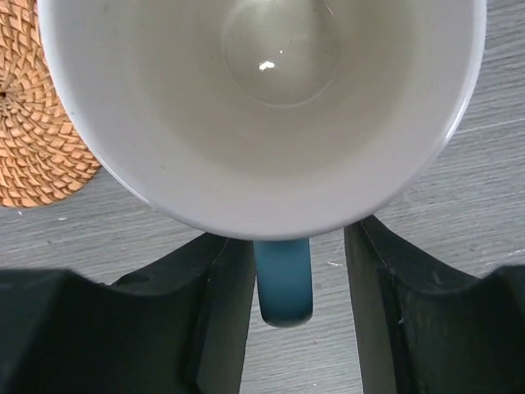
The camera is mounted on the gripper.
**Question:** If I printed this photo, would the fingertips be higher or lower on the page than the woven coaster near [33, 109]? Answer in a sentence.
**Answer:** The fingertips are lower in the photo.

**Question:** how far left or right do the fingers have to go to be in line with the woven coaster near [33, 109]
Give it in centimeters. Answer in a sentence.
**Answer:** For the fingers to line up with the woven coaster near [33, 109], the hand should shift 12.6 cm to the left.

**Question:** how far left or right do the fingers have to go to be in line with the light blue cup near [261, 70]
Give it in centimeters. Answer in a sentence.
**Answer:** For the fingers to line up with the light blue cup near [261, 70], the hand should shift 1.7 cm to the left.

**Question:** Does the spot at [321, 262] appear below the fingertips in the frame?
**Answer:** Yes.

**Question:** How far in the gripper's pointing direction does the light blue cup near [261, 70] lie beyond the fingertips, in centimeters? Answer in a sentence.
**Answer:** In the pointing direction, the distance still to close between the jaws and the light blue cup near [261, 70] is 5.2 cm.

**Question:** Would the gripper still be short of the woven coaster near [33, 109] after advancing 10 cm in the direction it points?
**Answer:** no

